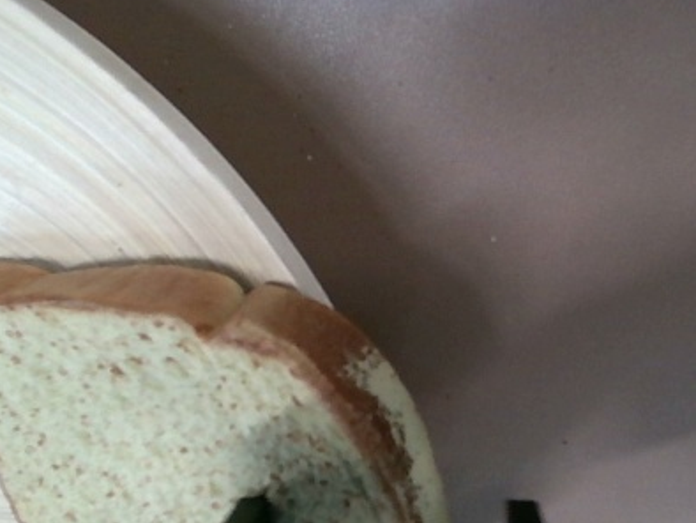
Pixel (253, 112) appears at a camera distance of 0.176 metres.
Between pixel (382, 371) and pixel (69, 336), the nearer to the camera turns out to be pixel (382, 371).
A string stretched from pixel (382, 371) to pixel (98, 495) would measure 0.094 metres.
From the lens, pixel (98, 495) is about 0.185 metres away.
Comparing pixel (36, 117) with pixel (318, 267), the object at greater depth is pixel (318, 267).
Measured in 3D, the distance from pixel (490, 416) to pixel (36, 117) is 0.133 metres.
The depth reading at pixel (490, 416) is 0.188 metres.
